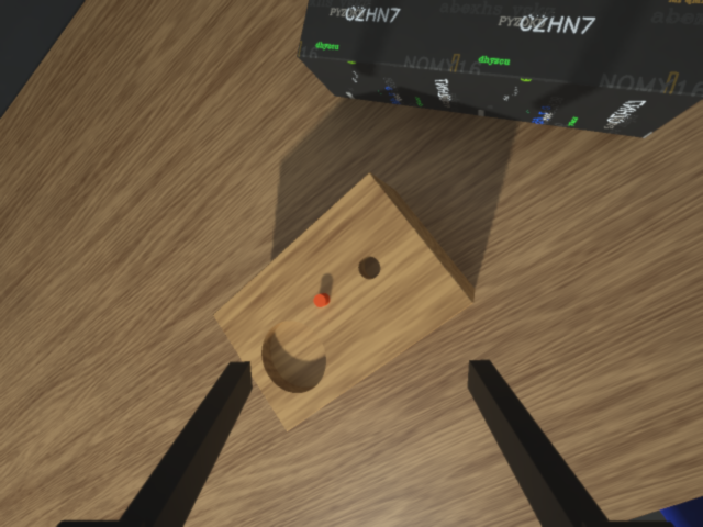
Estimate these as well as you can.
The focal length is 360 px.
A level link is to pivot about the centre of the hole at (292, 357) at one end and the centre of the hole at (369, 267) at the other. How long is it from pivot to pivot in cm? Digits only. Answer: 7.7
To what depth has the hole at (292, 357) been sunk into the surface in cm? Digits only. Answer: 1.1
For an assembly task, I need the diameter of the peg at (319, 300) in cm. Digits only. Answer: 0.8
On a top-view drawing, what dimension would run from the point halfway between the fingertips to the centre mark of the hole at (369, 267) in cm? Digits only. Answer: 4.5
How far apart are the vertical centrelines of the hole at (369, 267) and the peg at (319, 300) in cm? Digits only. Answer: 3.5
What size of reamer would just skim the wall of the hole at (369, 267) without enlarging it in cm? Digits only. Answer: 1.3
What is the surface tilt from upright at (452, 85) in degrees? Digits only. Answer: 0
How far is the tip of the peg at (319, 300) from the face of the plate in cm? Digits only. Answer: 0.7
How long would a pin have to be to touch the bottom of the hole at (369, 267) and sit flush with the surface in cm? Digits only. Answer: 1.2
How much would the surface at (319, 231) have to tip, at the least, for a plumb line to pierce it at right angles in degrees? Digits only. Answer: 0
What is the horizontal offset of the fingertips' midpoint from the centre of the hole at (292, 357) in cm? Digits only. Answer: 6.4
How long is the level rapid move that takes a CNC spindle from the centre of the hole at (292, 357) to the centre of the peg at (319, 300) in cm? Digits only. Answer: 4.4
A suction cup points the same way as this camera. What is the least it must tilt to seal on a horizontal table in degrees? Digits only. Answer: 20
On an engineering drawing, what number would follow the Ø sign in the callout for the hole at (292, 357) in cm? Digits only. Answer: 4.7
